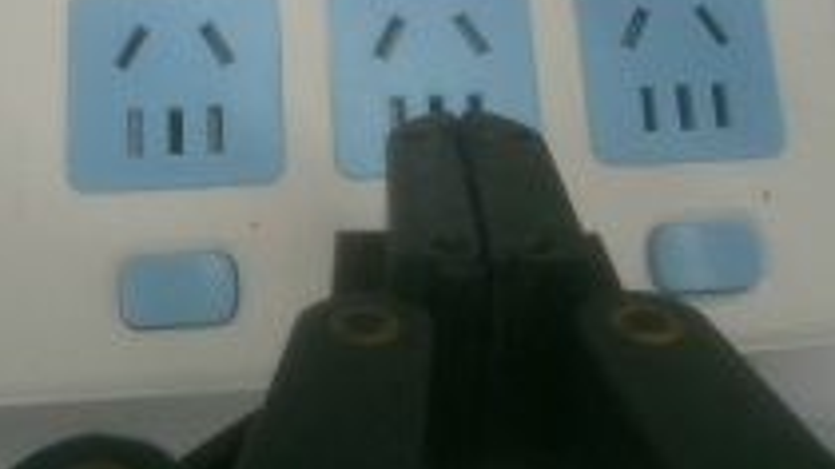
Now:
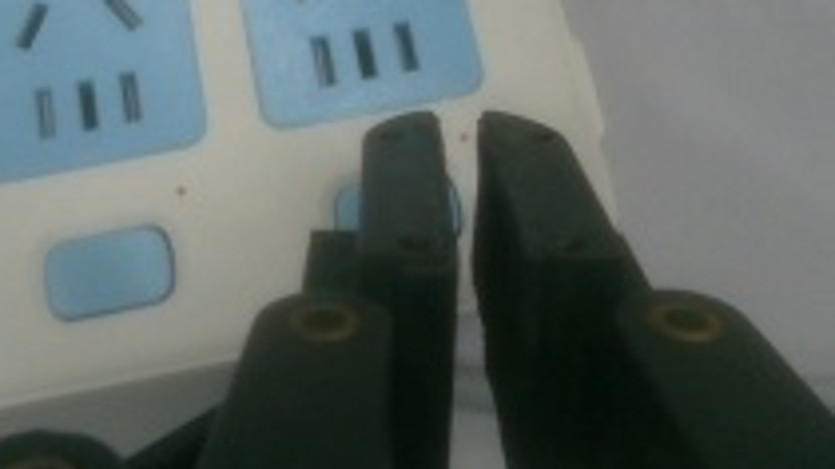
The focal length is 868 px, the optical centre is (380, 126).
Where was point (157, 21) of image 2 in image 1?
[502, 50]
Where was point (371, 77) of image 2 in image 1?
[689, 130]
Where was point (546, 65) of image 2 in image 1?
out of view
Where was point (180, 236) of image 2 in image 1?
hidden
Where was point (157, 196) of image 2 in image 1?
hidden
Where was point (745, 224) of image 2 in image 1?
out of view
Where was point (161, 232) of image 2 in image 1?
hidden
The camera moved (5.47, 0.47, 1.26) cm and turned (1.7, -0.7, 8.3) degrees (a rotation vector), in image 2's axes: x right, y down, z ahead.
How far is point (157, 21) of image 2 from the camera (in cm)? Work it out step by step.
In image 1: (502, 50)
Lens distortion: small
With the camera's turn undone = (502, 50) rotated by (-1.7, 0.7, -8.3) degrees = (502, 58)
Disparity in x = 502 - 157 = 345 px
Pixels from centre = 502 - 380 = 122 px
Depth = (focal length * move right - pixels from centre * move ahead) / disparity = (868 * 5.47 - 122 * 1.26) / 345 = (4747.96 - 153.72) / 345 = 4594.24 / 345 = 13.3 cm
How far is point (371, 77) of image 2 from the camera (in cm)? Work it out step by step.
In image 1: (689, 130)
Lens distortion: small
With the camera's turn undone = (689, 130) rotated by (-1.7, 0.7, -8.3) degrees = (700, 110)
Disparity in x = 700 - 371 = 329 px
Pixels from centre = 700 - 380 = 320 px
Depth = (focal length * move right - pixels from centre * move ahead) / disparity = (868 * 5.47 - 320 * 1.26) / 329 = (4747.96 - 403.2) / 329 = 4344.76 / 329 = 13.2 cm
